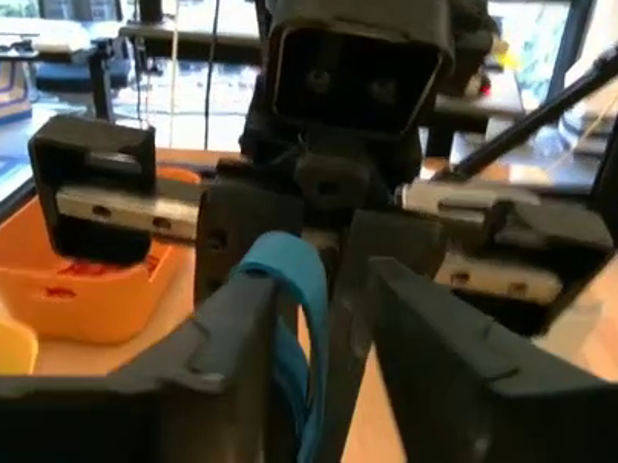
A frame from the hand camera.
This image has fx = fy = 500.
How far do I need to slide sideways to line up with the orange basket at pixel 82,301?
left by 16.8 cm

how much further forward from the gripper tips to the orange basket at pixel 82,301
23.8 cm

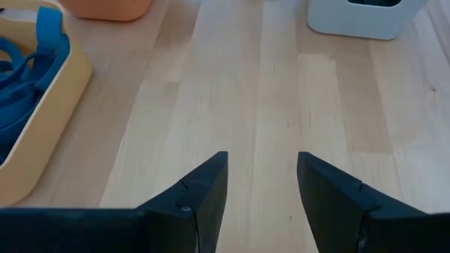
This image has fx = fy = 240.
How far do I need to slide sideways to line up with the orange basket at pixel 113,2?
left by 17.4 cm

how much further forward from the gripper tips to the yellow basket at pixel 22,167
8.3 cm

